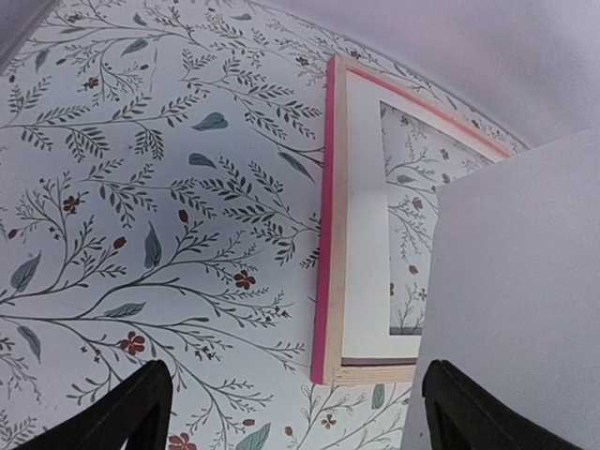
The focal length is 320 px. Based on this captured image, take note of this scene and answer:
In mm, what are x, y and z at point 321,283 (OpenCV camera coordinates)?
(18, 48, 240)

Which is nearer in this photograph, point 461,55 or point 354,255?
point 354,255

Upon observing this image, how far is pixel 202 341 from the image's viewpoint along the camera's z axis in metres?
0.198

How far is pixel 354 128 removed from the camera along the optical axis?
310 mm

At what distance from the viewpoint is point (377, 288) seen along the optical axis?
0.254 meters

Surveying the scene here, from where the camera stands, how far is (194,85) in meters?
0.262

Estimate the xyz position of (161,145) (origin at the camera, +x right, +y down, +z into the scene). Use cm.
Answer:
(-10.6, -5.9, 23.1)

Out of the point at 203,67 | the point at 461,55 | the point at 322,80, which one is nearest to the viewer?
the point at 203,67

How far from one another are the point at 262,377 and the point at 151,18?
0.356 m

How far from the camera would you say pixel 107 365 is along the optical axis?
16.6cm

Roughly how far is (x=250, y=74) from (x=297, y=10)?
0.166 meters

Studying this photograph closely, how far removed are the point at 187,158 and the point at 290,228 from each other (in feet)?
0.321

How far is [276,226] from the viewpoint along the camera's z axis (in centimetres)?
24.8

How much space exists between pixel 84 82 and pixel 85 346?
0.215m

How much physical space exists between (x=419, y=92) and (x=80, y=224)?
1.431ft

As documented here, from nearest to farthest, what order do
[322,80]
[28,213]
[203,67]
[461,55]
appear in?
[28,213] → [203,67] → [322,80] → [461,55]

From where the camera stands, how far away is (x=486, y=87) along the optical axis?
1.480 ft

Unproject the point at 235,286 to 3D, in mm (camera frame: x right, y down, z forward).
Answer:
(-43, 47, 220)

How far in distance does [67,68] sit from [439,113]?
438 mm

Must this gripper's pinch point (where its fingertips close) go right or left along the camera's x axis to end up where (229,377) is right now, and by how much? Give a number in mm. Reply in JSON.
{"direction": "left", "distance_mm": 46}

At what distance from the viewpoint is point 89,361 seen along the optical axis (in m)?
0.162

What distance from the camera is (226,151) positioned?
253 mm

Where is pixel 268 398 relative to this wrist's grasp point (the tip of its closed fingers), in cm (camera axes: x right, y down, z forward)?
(-2.0, 7.4, 10.7)

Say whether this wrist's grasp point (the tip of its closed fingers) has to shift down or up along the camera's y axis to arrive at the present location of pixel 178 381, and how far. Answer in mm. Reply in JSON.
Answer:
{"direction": "down", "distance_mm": 53}

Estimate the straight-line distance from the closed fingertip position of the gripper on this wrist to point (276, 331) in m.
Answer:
0.131

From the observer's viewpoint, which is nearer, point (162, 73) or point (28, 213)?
point (28, 213)

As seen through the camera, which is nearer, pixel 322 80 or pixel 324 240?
pixel 324 240
